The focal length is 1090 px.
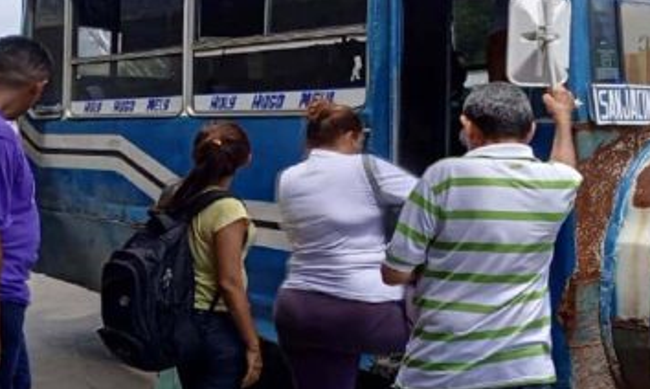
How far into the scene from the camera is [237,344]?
4.04 meters

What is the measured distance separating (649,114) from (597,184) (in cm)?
41

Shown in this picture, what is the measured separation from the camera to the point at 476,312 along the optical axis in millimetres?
3022

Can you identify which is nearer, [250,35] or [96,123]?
[250,35]

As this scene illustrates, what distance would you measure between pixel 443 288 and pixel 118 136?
15.1ft

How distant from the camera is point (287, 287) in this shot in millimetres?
4165

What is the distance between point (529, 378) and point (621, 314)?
1198mm

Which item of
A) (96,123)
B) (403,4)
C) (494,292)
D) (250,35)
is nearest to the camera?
(494,292)

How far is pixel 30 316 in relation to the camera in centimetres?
1022

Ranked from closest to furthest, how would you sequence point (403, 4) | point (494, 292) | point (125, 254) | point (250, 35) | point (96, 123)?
point (494, 292) < point (125, 254) < point (403, 4) < point (250, 35) < point (96, 123)

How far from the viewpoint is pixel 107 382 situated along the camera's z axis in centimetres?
756

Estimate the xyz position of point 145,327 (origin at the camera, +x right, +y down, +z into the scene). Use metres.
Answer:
(-0.62, 0.46, 3.86)

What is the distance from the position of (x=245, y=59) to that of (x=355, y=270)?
7.63 ft

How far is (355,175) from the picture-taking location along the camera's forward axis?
4.00 meters

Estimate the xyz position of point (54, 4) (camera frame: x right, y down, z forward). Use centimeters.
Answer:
(-203, -143, 830)

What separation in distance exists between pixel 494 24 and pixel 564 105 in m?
1.65

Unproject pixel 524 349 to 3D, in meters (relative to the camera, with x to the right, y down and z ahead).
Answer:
(0.56, 0.44, 3.06)

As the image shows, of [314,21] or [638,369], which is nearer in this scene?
[638,369]

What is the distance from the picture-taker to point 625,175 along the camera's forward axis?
420cm

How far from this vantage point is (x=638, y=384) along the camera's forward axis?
4.17 m

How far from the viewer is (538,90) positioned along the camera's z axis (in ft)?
14.0

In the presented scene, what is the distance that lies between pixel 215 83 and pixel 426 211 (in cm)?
343
